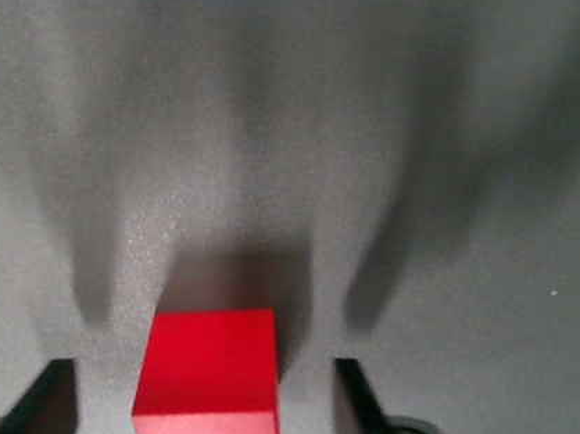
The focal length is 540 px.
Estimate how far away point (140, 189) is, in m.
0.13
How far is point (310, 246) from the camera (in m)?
0.14
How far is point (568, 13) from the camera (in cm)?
10.6
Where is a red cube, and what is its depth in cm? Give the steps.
Position in the image: (204, 409)
Opposite edges: (133, 407), (276, 400)
Span in pixels = √((276 − 133)² + (407 − 400)²) = 143 px
Real span ≈ 3.4 cm
Distance = focal length × real span ÷ span in pixels = 540 × 3.4 ÷ 143 = 12.8 cm
